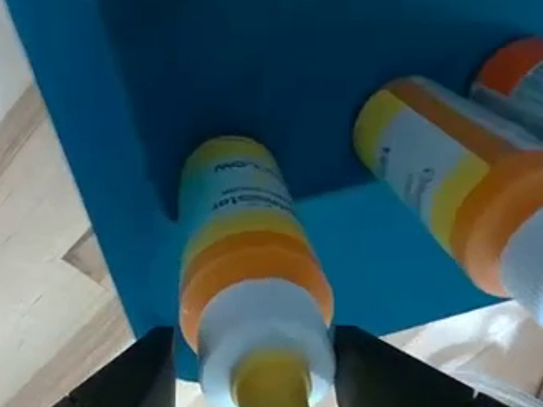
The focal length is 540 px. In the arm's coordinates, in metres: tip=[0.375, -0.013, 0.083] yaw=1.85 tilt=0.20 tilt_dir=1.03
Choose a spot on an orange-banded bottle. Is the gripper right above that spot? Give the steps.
Orange-banded bottle: pixel (255, 290)
Spot straight below the gripper: (267, 355)
Error right in the image ~ -0.003 m
Error up in the image ~ 0.018 m
Image right, in the arm's axes = (cos(yaw), sin(yaw)) = (cos(1.85), sin(1.85)) = (-0.276, 0.961)
Image up, in the arm's axes = (-sin(yaw), cos(yaw)) = (-0.961, -0.276)
Move = error right * image right + error up * image up = -0.003 * (-0.276, 0.961) + 0.018 * (-0.961, -0.276) = (-0.016, -0.008) m
New position = tip + move = (0.375, -0.013) + (-0.016, -0.008) = (0.359, -0.021) m
Distance to move = sqrt((-0.016)**2 + (-0.008)**2) = 0.018 m
Lined up (within 0.02 m)? 0.018 < 0.02, so yes
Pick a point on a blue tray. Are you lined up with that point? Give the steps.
Blue tray: pixel (186, 53)
Spot straight below the gripper: (267, 355)
Error right in the image ~ -0.007 m
Error up in the image ~ 0.046 m
Image right, in the arm's axes = (cos(yaw), sin(yaw)) = (cos(1.85), sin(1.85)) = (-0.276, 0.961)
Image up, in the arm's axes = (-sin(yaw), cos(yaw)) = (-0.961, -0.276)
Move = error right * image right + error up * image up = -0.007 * (-0.276, 0.961) + 0.046 * (-0.961, -0.276) = (-0.042, -0.019) m
New position = tip + move = (0.375, -0.013) + (-0.042, -0.019) = (0.333, -0.032) m
Distance to move = sqrt((-0.042)**2 + (-0.019)**2) = 0.046 m
Lined up (within 0.02 m)? 0.046 >= 0.02, so no
